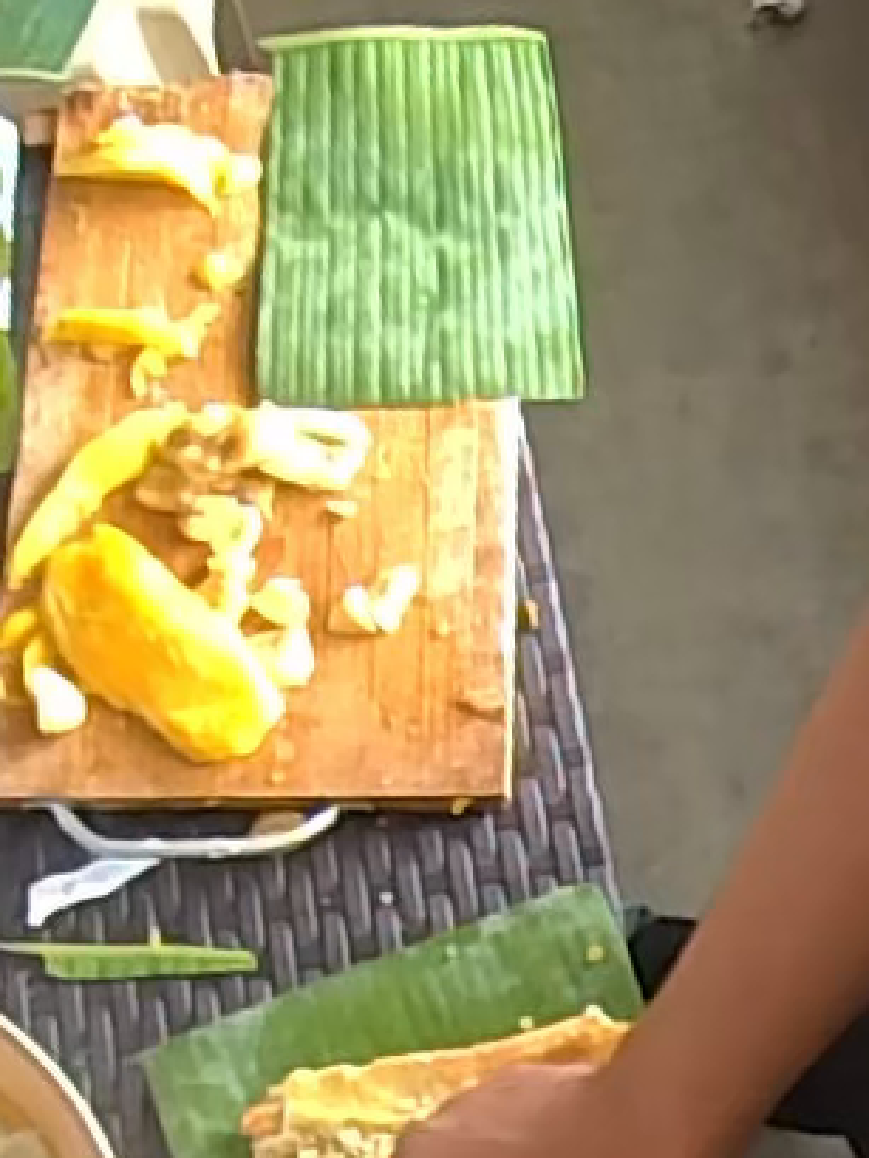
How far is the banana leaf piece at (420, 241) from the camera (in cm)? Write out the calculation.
Opposite edges: (420, 27), (420, 407)
Real span ≈ 15.9 cm
Apparent span = 407 - 27 = 380 px
Focal length ≈ 1700 px
Distance = focal length * real span / apparent span = 1700 * 15.9 / 380 = 71.1 cm
